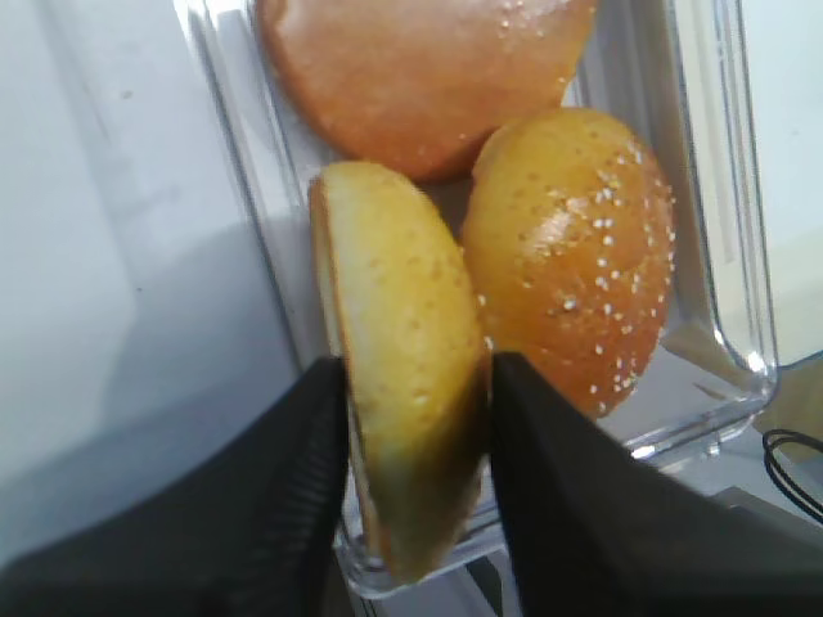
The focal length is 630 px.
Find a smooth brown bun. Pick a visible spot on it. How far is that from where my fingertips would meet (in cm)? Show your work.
Where the fingertips would meet: at (418, 424), depth ≈ 12.1 cm
Smooth brown bun: at (404, 82), depth ≈ 16.4 cm
Forward = object depth - fingertip depth = 16.4 - 12.1 = 4.3 cm
Right of the fingertips ≈ -0.3 cm
Down from the fingertips ≈ -7.9 cm
Distance = √(forward² + right² + down²) = √(4.3² + (-0.3)² + (-7.9)²) = 9.0 cm
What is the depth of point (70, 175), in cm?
16.6
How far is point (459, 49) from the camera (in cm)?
16.7
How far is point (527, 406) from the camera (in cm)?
9.5
